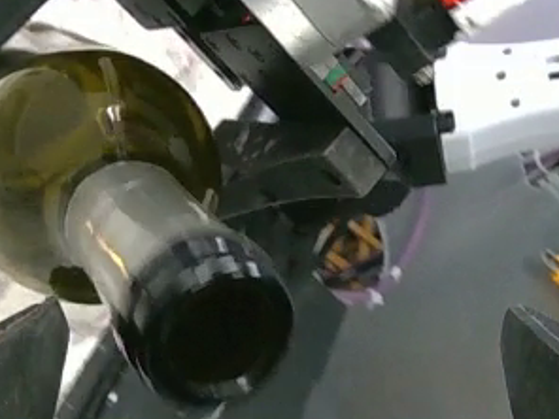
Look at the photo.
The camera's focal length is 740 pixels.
> Tell me how far into the scene the spot at pixel [461, 76] sits, measured from the camera.
415 mm
> Depth to the spot at pixel [223, 308], please.
125 mm
> Find the distance between the spot at pixel [346, 336] and the camera.
524 mm
> The spot at pixel [537, 401] — depth?
125 mm
> Depth check: which is nearer the camera, the spot at pixel [2, 380] or the spot at pixel [427, 402]?
The spot at pixel [2, 380]
> Find the distance between the spot at pixel [282, 176] and the camera.
238 mm
> Distance, the spot at pixel [461, 76] to the spot at pixel [223, 308]?
324 mm
> Find the real distance, not the image one, between the spot at pixel [282, 176] and the spot at pixel [346, 336].
307 mm
